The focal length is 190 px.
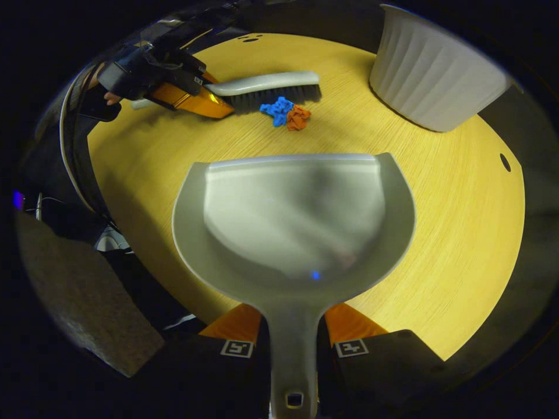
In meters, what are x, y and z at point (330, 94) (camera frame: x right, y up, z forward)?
(0.074, 0.201, 0.227)

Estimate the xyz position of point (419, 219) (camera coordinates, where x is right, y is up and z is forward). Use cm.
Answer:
(16.1, -1.1, 17.0)

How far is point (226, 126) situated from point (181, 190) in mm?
132

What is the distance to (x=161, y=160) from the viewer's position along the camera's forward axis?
23.0 cm

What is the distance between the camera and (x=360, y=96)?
0.726 ft

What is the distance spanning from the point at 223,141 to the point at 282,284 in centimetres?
20.5

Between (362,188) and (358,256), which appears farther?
(362,188)

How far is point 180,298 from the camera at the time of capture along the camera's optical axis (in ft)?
0.588

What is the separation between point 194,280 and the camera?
0.183 m

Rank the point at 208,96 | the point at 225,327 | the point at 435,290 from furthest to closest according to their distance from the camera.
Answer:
1. the point at 208,96
2. the point at 435,290
3. the point at 225,327

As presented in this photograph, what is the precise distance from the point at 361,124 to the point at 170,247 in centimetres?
30.2

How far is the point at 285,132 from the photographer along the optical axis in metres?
0.216

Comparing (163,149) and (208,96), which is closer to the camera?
(208,96)

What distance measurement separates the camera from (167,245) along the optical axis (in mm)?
197

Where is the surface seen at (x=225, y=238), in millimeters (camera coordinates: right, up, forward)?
(-52, -32, 172)

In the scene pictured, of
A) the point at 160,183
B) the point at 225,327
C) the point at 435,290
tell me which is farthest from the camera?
the point at 160,183

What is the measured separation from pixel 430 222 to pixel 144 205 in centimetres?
37.4

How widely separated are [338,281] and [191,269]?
0.379 feet

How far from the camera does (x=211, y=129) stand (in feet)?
0.759

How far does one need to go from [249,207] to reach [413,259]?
0.189m

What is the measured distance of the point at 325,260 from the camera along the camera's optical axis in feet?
0.507

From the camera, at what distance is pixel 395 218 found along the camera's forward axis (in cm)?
13.7

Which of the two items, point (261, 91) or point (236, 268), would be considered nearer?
point (236, 268)
